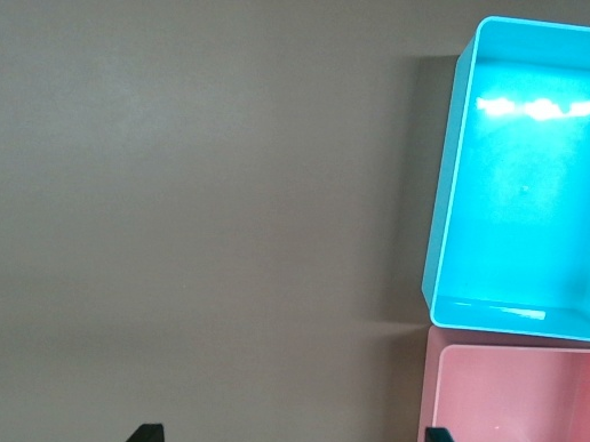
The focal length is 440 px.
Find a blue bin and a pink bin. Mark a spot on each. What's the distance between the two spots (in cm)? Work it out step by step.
Blue bin: at (565, 159), depth ~ 53.1 cm
Pink bin: at (536, 417), depth ~ 61.8 cm
Offset across the image ~ 34.0 cm
Depth offset = 61.8 - 53.1 = 8.7 cm
Straight-line distance = sqrt(offset across the image**2 + depth offset**2) = sqrt(34.0**2 + 8.7**2) = 35.1 cm
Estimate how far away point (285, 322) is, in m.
0.577
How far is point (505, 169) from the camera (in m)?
0.534
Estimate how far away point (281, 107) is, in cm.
51.3
